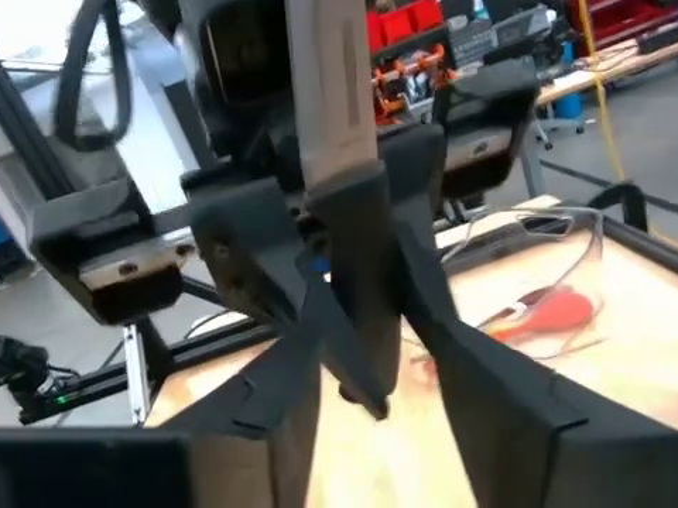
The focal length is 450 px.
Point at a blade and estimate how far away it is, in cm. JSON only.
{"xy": [325, 21], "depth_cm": 9.4}
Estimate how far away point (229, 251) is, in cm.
14.4
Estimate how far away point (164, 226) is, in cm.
15.9
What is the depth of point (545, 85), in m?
2.194
